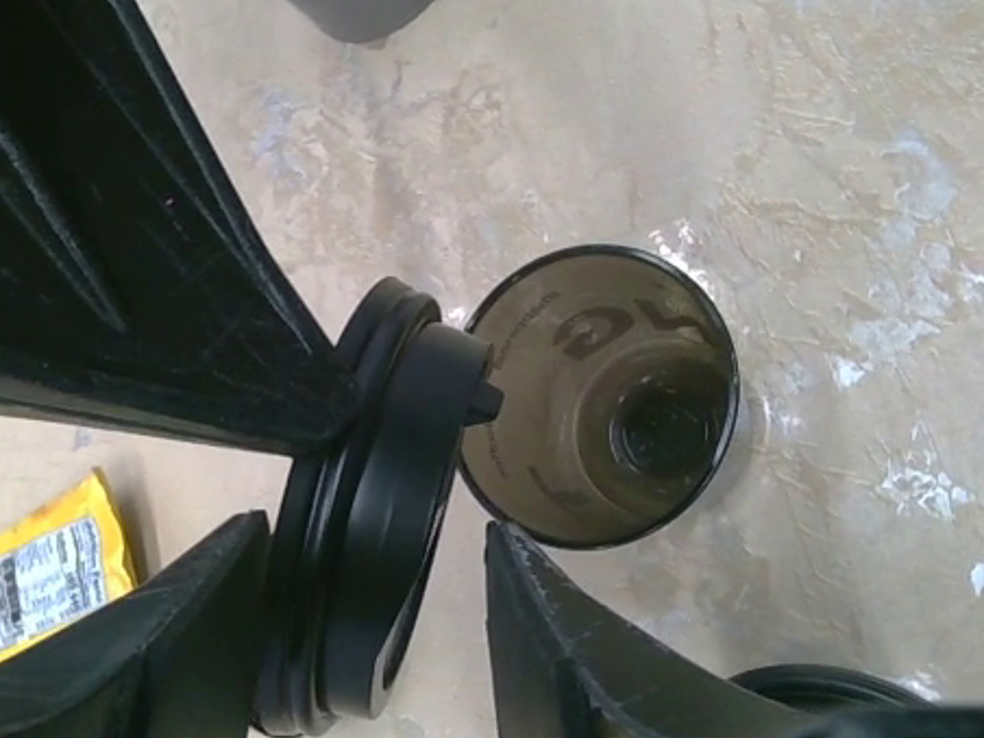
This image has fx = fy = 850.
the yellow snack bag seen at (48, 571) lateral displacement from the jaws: left by 19.5 cm
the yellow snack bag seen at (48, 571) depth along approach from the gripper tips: 15.9 cm
